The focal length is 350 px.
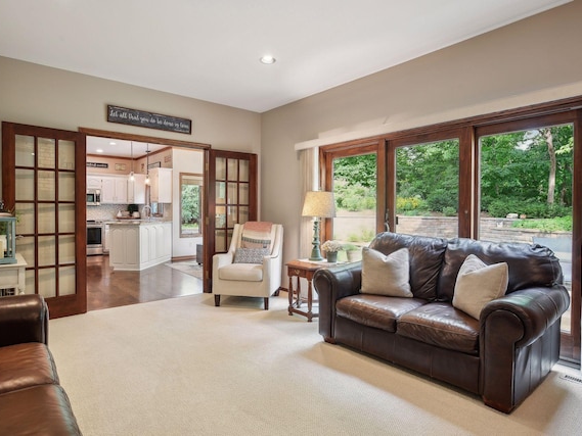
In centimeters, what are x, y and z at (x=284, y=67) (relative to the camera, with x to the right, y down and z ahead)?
(-7, -166, 385)

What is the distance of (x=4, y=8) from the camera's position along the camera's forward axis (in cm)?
267

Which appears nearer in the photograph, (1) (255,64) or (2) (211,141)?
(1) (255,64)

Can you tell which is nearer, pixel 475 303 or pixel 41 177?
pixel 475 303

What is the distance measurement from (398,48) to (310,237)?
2419mm

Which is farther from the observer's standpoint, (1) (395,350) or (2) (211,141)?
(2) (211,141)

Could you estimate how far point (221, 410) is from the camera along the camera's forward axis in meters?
2.09

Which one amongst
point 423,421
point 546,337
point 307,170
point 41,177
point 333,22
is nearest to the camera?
point 423,421

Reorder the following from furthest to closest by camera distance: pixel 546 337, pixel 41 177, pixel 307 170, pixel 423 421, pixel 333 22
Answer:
1. pixel 307 170
2. pixel 41 177
3. pixel 333 22
4. pixel 546 337
5. pixel 423 421

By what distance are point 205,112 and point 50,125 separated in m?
1.94

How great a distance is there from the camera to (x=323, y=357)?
113 inches

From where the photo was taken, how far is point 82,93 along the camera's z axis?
3.94 m

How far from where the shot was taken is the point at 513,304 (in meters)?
2.11

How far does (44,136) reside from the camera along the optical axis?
3.66 m

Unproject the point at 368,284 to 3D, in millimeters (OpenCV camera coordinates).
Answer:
(700, 601, 3175)

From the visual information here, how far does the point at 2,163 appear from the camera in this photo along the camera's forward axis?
343cm

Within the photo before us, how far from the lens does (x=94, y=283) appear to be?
559 centimetres

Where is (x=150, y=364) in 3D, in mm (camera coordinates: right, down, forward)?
(-1103, 1149, 2700)

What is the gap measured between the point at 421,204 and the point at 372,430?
2.42 meters

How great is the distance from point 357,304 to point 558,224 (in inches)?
69.6

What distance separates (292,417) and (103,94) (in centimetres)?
403

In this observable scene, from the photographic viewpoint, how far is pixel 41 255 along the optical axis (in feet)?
12.2

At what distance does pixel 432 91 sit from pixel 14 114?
168 inches
